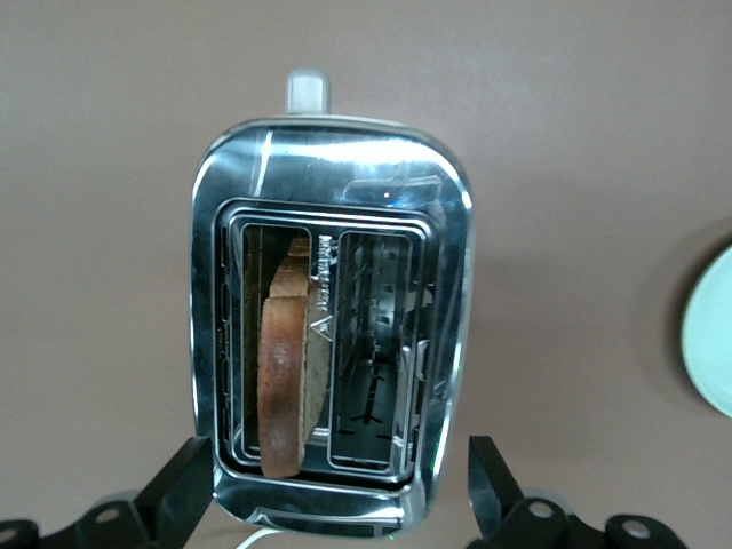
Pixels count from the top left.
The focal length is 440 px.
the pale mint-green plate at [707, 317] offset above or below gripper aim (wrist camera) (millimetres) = 8 up
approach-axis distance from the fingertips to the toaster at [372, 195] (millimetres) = 66
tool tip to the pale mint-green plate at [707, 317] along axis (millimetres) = 233
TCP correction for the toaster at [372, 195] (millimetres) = 11 right / 99 up
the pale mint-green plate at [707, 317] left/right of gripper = right
